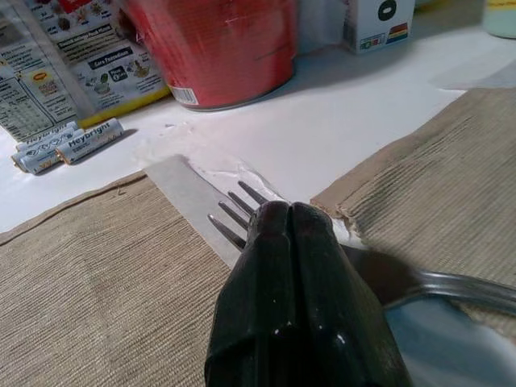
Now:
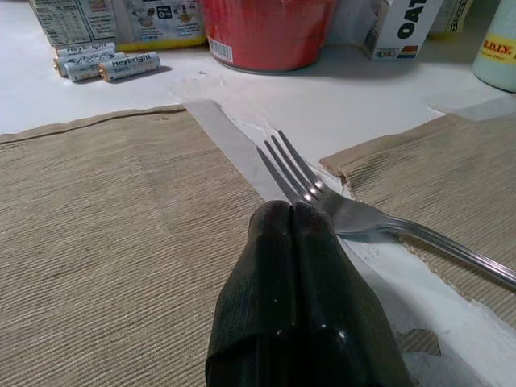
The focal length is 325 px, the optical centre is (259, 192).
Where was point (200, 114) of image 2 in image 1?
[162, 177]
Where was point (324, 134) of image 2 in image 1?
[314, 160]
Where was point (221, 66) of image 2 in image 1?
[189, 112]
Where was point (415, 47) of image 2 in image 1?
[405, 25]
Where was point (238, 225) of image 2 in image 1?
[206, 332]
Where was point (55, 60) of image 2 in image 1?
[12, 157]
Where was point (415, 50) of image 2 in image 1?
[406, 28]
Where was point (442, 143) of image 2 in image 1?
[473, 131]
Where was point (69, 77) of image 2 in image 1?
[30, 171]
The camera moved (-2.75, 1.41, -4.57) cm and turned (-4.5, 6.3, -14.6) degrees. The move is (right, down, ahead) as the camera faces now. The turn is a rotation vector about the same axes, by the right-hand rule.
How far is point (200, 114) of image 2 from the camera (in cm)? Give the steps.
In image 1: (162, 177)
Lens distortion: small
Corrected for the turn = (162, 177) rotated by (4.5, -6.3, 14.6) degrees = (131, 120)
Parallax in x = 131 - 200 = -69 px
Pixels from centre = 131 - 259 = -128 px
Depth = (focal length * move right - pixels from centre * move ahead) / parallax = (325 * (-2.75) - (-128) * (-4.57)) / (-69) = (-893.75 - 584.96) / (-69) = -1478.71 / (-69) = 21.4 cm
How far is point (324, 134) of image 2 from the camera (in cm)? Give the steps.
In image 1: (314, 160)
Lens distortion: small
Corrected for the turn = (314, 160) rotated by (4.5, -6.3, 14.6) degrees = (288, 145)
Parallax in x = 288 - 324 = -36 px
Pixels from centre = 288 - 259 = 29 px
Depth = (focal length * move right - pixels from centre * move ahead) / parallax = (325 * (-2.75) - 29 * (-4.57)) / (-36) = (-893.75 - (-132.53)) / (-36) = -761.22 / (-36) = 21.1 cm
